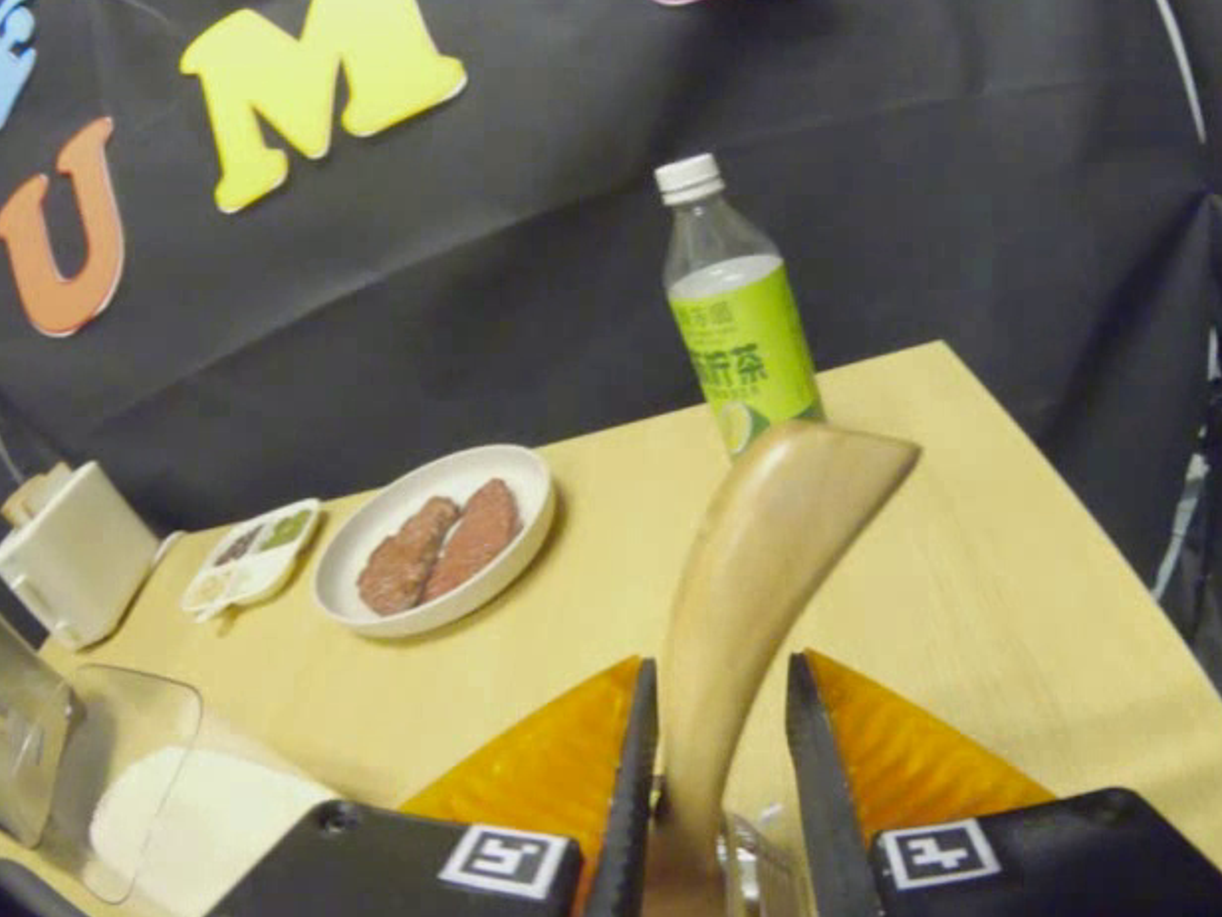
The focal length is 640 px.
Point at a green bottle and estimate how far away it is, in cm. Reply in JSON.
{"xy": [729, 288], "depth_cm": 29.6}
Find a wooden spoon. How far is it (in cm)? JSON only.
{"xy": [816, 477], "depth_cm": 10.1}
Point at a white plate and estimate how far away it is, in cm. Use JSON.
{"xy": [445, 477], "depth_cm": 49.1}
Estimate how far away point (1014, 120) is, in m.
0.503
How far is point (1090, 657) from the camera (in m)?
0.194
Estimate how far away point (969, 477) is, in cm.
32.3
